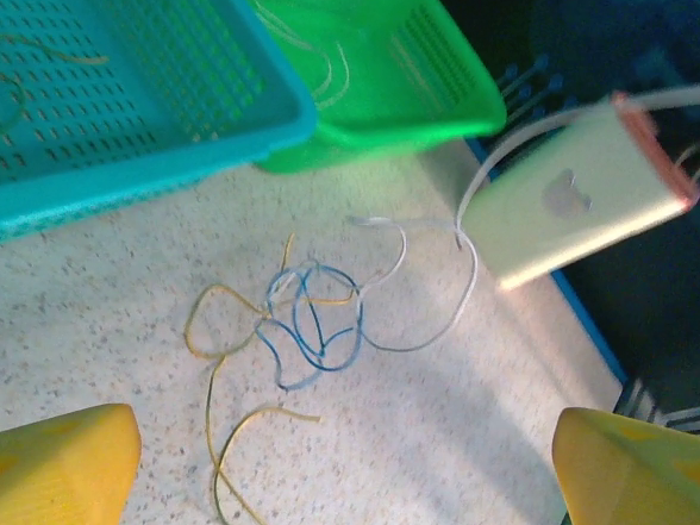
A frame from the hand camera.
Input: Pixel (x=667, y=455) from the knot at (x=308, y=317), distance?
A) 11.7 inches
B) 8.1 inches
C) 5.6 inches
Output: A
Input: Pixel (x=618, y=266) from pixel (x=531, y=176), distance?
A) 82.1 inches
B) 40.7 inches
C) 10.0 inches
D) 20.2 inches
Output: C
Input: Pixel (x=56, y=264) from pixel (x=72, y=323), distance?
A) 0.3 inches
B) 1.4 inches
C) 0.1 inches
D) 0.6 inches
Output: B
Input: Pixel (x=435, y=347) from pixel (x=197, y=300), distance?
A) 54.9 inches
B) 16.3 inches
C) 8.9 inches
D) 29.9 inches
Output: C
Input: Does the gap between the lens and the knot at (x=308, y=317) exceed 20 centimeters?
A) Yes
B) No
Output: A
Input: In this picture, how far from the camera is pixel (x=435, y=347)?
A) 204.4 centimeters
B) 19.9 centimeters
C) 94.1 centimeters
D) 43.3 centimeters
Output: D
